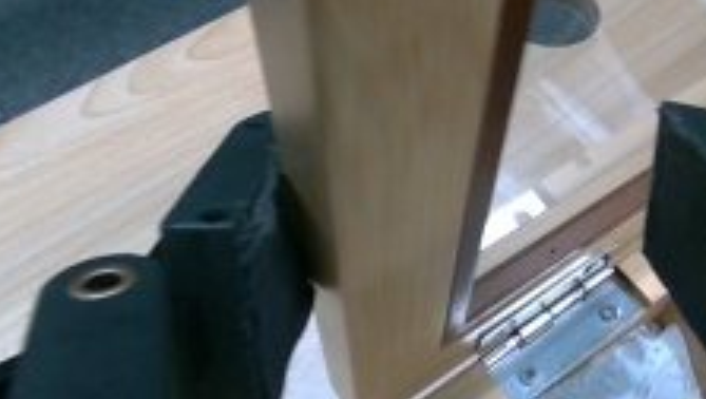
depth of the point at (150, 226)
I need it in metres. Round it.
That's 0.25 metres.
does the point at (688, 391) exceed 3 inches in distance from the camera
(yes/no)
Yes
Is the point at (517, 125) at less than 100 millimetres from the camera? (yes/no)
No
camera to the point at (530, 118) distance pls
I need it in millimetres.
269 millimetres or so.
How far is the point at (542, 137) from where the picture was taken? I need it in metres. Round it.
The point at (542, 137) sits about 0.26 metres away.
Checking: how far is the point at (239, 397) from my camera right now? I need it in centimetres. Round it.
I'd estimate 9 centimetres.
